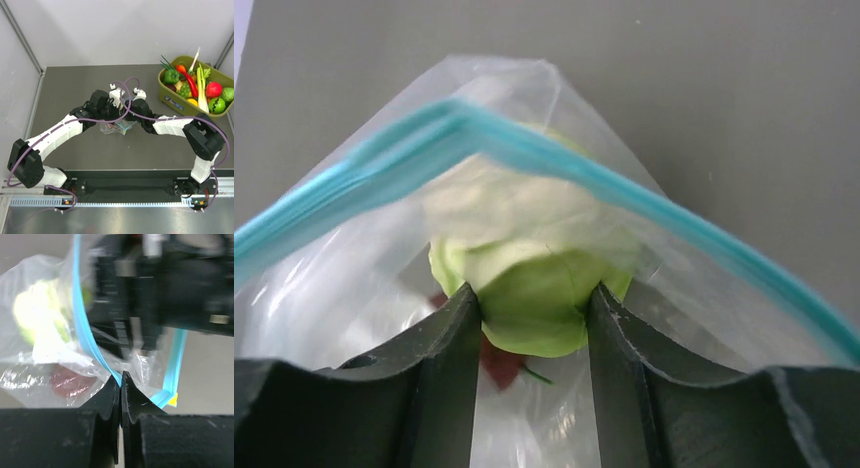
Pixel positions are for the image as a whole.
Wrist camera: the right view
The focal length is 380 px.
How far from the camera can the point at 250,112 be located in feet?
1.439

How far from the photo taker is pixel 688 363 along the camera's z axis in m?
0.074

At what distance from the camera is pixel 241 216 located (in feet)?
1.392

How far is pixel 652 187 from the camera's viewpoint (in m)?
0.199

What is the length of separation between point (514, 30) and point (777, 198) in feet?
0.642

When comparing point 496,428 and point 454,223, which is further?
point 496,428

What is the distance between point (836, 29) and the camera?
6.57 inches

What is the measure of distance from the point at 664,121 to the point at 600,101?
0.040m

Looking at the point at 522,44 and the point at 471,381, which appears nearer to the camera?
the point at 471,381

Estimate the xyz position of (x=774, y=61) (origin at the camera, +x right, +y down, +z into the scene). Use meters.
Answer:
(0.107, -0.083, 0.178)

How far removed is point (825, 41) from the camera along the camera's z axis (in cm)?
16.9

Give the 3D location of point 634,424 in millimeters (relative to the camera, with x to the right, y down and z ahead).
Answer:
(18, 38, 77)

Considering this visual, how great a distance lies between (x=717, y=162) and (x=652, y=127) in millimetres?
39

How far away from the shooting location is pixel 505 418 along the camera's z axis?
22.9cm

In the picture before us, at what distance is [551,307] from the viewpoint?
0.432ft

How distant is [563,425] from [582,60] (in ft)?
0.696

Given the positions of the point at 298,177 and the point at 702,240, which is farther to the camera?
the point at 298,177
